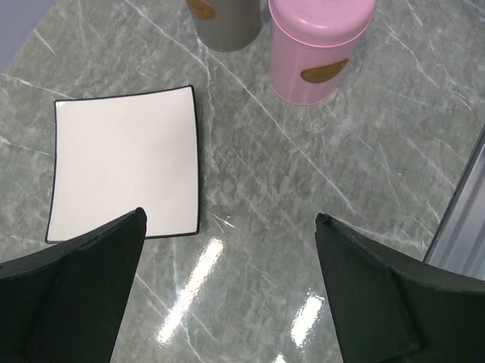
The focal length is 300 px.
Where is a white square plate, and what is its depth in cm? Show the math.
Position in the image: (126, 156)
Opposite edges: (55, 166), (197, 161)
Size in pixels = √((197 − 55)² + (166 − 161)²) = 142 px
Physical size ≈ 21.2 cm
Distance = focal length × physical size / size in pixels = 300 × 21.2 / 142 = 44.8 cm
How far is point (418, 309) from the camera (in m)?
0.06
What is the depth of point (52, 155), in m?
0.45
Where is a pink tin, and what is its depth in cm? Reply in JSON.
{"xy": [315, 33], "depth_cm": 28.8}
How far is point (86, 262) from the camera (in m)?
0.09
